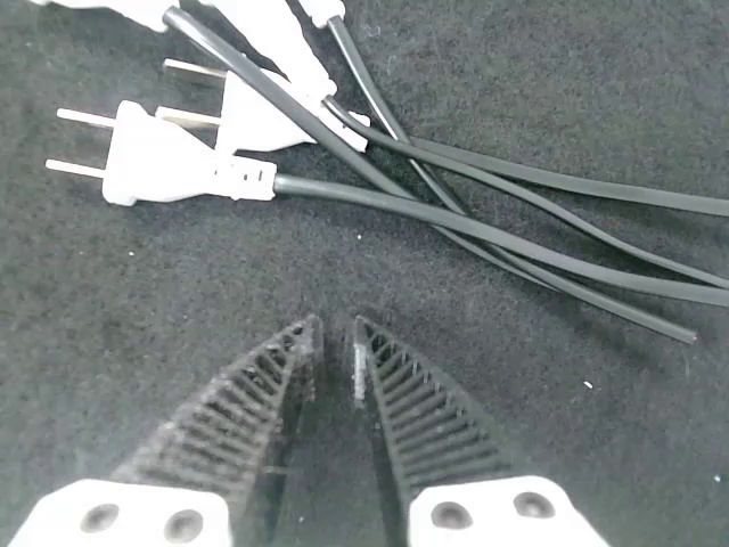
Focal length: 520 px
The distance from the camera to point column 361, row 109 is 143 millimetres.
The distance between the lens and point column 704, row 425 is 148 millimetres.
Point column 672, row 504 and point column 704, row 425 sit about 24 millimetres from each other.
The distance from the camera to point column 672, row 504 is 145 millimetres.
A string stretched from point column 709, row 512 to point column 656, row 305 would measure 60 millimetres.
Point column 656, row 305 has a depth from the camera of 149 millimetres.
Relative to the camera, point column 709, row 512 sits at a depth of 146 millimetres.
